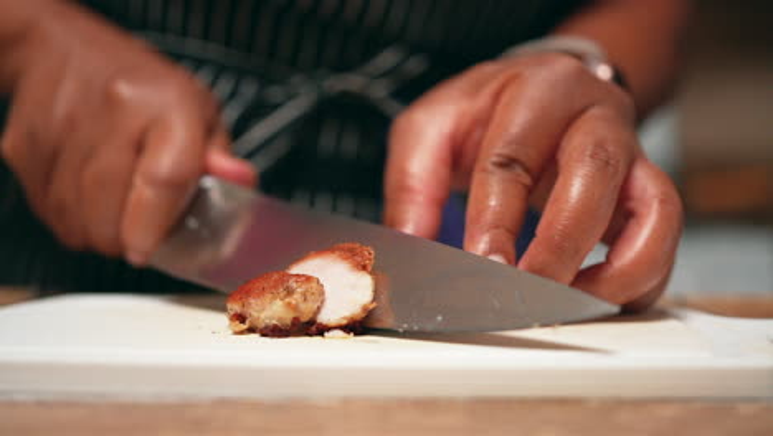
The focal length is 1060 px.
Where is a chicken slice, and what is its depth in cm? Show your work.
Position in the image: (276, 304)
Opposite edges: (228, 312), (324, 296)
Size in the image = √((324 − 228)² + (312 − 296)²) = 97 px
Real size ≈ 4.2 cm
Depth = focal length × real size ÷ size in the image = 1060 × 4.2 ÷ 97 = 45.9 cm
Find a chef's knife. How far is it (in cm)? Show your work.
Position in the image: (402, 266)
Opposite edges: (177, 223), (613, 312)
Size in the image = √((613 − 177)² + (312 − 223)²) = 445 px
Real size ≈ 20.1 cm
Depth = focal length × real size ÷ size in the image = 1060 × 20.1 ÷ 445 = 47.9 cm
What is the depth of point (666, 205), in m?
0.490
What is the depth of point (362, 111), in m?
0.689
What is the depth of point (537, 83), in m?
0.502
